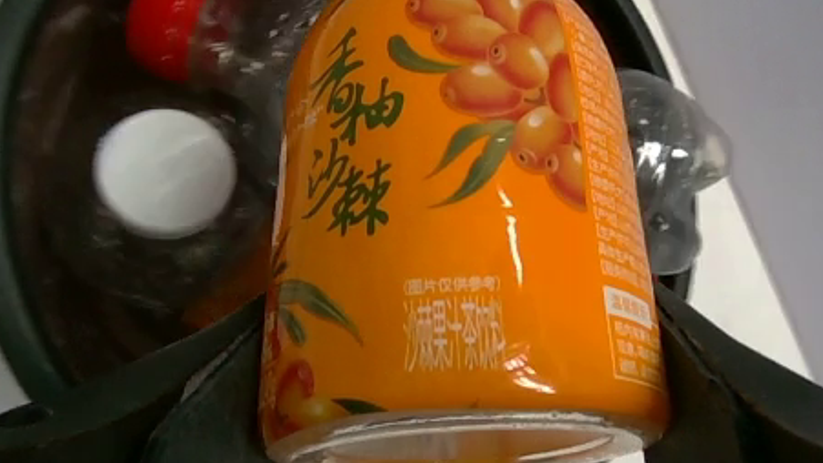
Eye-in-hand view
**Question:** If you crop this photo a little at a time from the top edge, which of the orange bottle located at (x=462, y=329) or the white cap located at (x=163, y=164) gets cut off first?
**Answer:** The white cap

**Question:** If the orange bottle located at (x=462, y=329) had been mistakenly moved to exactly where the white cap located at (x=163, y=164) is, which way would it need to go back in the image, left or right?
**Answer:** Right

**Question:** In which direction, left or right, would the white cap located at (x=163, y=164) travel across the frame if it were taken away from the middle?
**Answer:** Left

